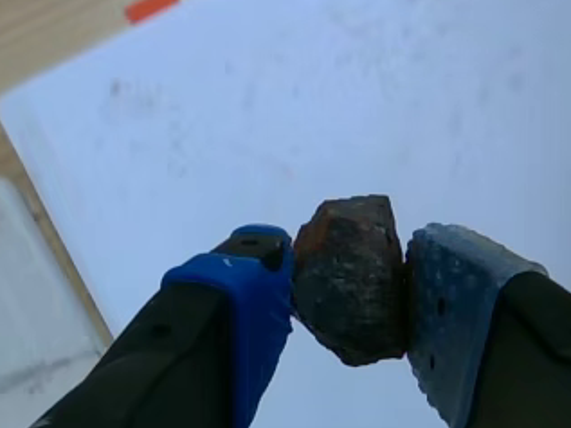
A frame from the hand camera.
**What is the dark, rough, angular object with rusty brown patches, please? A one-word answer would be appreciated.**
Rock

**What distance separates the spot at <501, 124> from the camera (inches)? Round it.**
10 inches from the camera.

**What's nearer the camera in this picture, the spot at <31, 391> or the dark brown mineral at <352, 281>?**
The dark brown mineral at <352, 281> is nearer.

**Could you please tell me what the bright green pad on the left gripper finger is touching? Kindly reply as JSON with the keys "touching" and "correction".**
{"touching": "a dark, rough lump", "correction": "The pad on the left finger is blue, not bright green."}

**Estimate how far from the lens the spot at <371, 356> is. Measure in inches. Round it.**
About 5 inches from the camera.

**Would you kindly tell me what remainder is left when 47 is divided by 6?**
Dividing 47 by 6 leaves a remainder of 5.

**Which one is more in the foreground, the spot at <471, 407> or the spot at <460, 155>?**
That's the spot at <471, 407>.

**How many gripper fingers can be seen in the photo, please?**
Two gripper fingers

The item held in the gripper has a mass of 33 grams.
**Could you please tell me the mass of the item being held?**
33 grams

